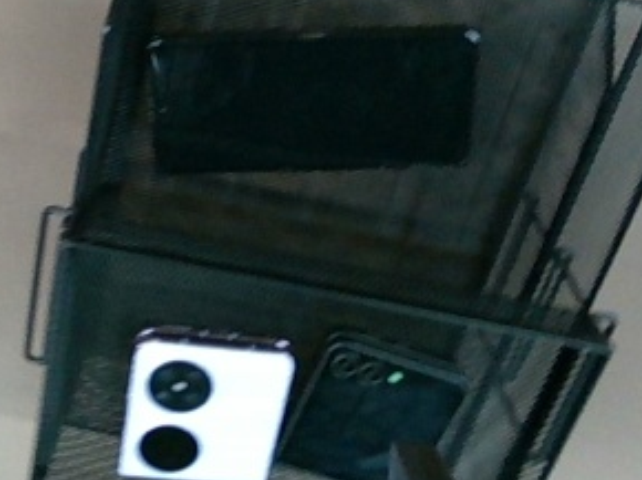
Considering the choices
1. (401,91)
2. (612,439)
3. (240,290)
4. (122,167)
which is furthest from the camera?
(612,439)

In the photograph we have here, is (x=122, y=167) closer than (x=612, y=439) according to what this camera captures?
Yes

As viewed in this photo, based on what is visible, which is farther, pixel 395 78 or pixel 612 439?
pixel 612 439

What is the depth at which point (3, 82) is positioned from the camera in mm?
476

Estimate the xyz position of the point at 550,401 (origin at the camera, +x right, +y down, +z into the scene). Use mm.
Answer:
(109, 77, 441)

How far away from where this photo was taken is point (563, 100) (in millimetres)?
495

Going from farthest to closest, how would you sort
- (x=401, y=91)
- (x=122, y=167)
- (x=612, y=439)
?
(x=612, y=439), (x=122, y=167), (x=401, y=91)

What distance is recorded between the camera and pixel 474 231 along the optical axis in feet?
1.78

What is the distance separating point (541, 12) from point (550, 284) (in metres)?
0.15

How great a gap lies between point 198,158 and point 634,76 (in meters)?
0.21

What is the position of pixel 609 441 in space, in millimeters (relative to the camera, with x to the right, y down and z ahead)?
(196, 137, 638)

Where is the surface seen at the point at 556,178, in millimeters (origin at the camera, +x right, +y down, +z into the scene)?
(125, -35, 482)

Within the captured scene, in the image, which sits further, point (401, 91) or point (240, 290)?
point (401, 91)

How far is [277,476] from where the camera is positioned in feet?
1.61

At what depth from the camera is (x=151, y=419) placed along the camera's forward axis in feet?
1.37

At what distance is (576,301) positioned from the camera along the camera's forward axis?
434mm

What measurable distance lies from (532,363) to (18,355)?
0.33m

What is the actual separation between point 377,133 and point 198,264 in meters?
0.13

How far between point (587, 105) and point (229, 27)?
7.61 inches

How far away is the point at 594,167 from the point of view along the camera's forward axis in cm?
43.8

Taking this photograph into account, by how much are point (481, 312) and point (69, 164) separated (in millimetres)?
260

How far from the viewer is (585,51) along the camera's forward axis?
0.48 metres

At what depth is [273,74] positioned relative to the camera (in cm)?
41.5
